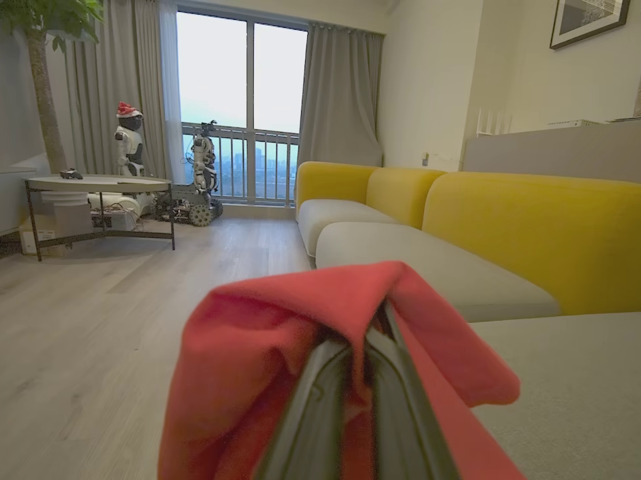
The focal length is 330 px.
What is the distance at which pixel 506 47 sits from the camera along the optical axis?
195.5 centimetres

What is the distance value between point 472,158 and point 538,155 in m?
0.528

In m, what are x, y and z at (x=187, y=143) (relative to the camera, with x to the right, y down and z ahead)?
(-1.446, -1.062, 3.816)

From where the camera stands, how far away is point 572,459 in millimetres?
327

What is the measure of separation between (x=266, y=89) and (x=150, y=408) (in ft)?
11.866

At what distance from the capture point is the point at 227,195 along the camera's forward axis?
13.216 feet

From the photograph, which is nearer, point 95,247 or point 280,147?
point 95,247

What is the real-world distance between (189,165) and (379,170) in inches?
84.53

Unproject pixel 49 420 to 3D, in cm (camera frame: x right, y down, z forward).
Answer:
(-67.7, 45.3, 88.3)

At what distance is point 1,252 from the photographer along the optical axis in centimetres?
220.5

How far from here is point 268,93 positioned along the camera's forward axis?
384.5 centimetres

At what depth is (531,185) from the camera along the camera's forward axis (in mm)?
1064

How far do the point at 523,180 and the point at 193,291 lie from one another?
1.556m

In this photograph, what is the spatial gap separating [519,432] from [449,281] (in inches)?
22.73

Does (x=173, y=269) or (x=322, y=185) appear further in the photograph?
(x=322, y=185)

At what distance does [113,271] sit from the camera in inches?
77.27

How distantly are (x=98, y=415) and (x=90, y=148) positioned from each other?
3169mm

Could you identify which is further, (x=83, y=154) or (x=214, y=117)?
(x=214, y=117)

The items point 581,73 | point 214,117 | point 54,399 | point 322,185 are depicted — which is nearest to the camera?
point 54,399

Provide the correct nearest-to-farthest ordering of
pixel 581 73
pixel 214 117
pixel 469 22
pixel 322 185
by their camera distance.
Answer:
pixel 581 73 → pixel 469 22 → pixel 322 185 → pixel 214 117

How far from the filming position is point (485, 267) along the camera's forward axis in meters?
1.065

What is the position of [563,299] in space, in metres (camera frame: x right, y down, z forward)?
(0.692, 0.172, 0.878)

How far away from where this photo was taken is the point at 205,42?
12.063 ft
